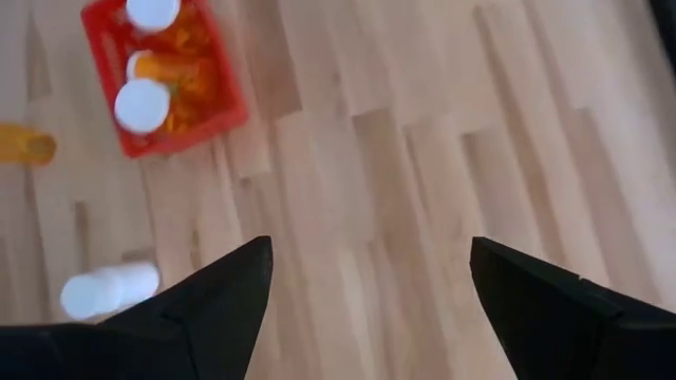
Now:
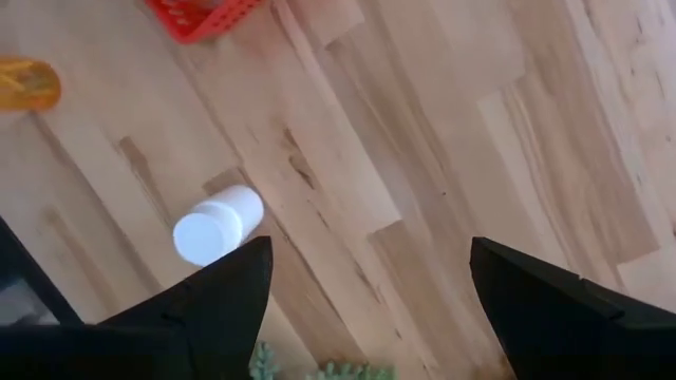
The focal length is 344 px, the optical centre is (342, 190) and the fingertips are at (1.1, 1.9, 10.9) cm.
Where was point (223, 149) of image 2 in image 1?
[146, 232]
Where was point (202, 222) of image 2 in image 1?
[89, 286]
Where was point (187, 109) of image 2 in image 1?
[132, 195]
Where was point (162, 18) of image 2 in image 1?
[122, 140]
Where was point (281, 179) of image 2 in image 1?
[178, 266]
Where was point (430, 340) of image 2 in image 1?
out of view
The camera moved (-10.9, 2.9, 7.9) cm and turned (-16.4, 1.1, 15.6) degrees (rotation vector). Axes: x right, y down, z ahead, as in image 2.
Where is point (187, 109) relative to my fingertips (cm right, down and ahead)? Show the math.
In image 1: (132, 195)
Lens distortion: small
Corrected for the turn = (132, 195) rotated by (16.4, -1.1, -15.6) degrees = (116, 155)
Shift in x = 116 - 187 = -71 px
Pixels from centre = 116 - 342 = -226 px
Depth = (focal length × move right - pixels from centre × move ahead) / shift = (344 × (-10.9) - (-226) × 7.9) / (-71) = (-3749.6 - (-1785.4)) / (-71) = -1964.2 / (-71) = 27.7 cm
Right of the camera ≈ -12.6 cm
Down from the camera ≈ -6.6 cm
Offset = (right, down, depth) - fingertips = (-12.6, -6.6, 27.7) - (1.1, 1.9, 10.9) = (-13.7, -8.5, 16.8) cm
Between the fingers? no
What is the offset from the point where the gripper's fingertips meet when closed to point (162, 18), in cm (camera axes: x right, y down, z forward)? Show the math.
In image 1: (122, 140)
Lens distortion: small
Corrected for the turn = (122, 140) rotated by (16.4, -1.1, -15.6) degrees = (79, 102)
Shift in y = 102 - 18 = 84 px
Pixels from centre = 102 - 190 = -88 px
Depth = (focal length × move down - pixels from centre × move ahead) / shift = (344 × 2.9 - (-88) × 7.9) / 84 = (997.6 - (-695.2)) / 84 = 1692.8 / 84 = 20.2 cm
Right of the camera ≈ -10.8 cm
Down from the camera ≈ -10.3 cm
Offset = (right, down, depth) - fingertips = (-10.8, -10.3, 20.2) - (1.1, 1.9, 10.9) = (-11.9, -12.2, 9.3) cm
Between the fingers? no
